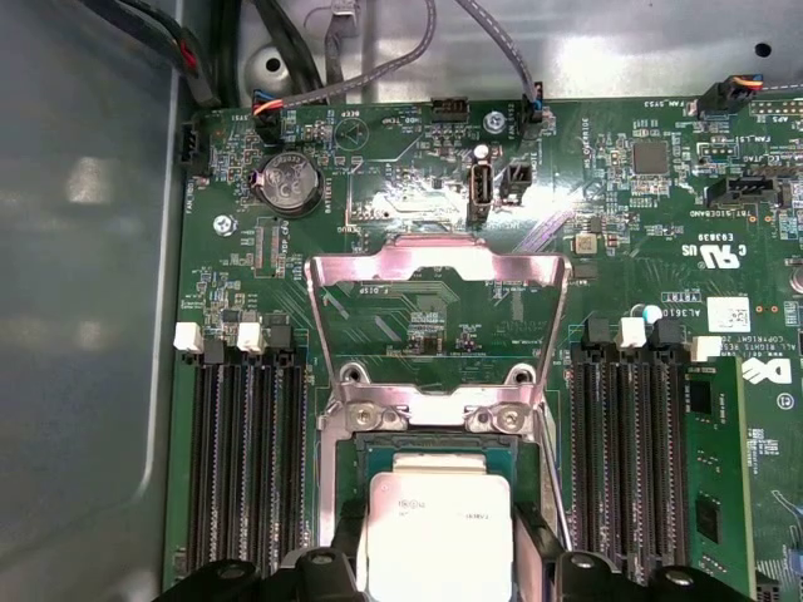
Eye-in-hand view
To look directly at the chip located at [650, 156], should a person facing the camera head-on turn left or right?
Left.

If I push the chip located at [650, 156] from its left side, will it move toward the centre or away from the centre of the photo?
Away from the centre.

